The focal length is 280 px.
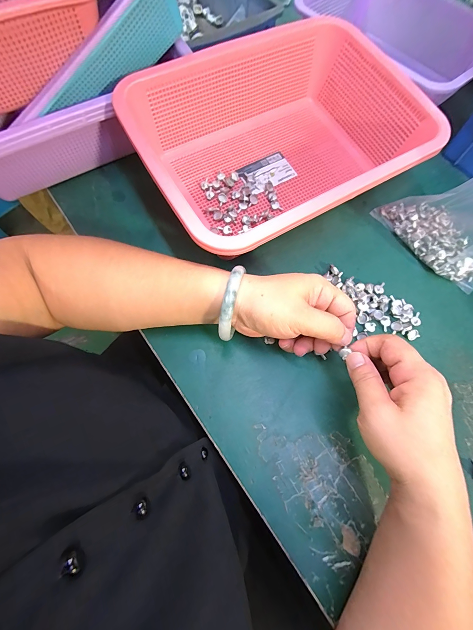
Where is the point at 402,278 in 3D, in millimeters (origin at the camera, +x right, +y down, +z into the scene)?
(194, -43, 320)

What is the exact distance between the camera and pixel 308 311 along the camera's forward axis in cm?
21.4

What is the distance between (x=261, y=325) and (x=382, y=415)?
10.6 centimetres

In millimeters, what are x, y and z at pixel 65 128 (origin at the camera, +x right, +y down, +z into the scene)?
(-172, -188, 277)

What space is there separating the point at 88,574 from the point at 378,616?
7.01 inches

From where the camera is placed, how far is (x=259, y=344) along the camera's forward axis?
0.288 m

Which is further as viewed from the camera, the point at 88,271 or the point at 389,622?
the point at 88,271

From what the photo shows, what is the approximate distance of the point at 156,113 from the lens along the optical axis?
12.24 inches

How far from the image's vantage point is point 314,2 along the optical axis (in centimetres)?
41.0

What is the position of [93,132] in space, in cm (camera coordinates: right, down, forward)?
(-15.5, -19.8, 29.9)

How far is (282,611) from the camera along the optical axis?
1.245 feet

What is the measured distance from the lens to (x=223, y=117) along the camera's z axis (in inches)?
13.97

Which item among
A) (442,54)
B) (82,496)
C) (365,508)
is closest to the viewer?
(82,496)

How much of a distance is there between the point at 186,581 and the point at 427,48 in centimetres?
71.7

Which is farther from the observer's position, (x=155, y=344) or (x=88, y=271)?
(x=155, y=344)

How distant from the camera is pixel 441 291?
315 millimetres

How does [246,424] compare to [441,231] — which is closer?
[246,424]

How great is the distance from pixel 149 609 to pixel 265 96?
1.640 ft

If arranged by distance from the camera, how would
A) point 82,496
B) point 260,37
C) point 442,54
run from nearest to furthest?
point 82,496 → point 260,37 → point 442,54

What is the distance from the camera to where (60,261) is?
0.241m

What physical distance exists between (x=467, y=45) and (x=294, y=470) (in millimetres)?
624

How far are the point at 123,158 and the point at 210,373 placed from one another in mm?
309

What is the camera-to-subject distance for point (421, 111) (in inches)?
11.83
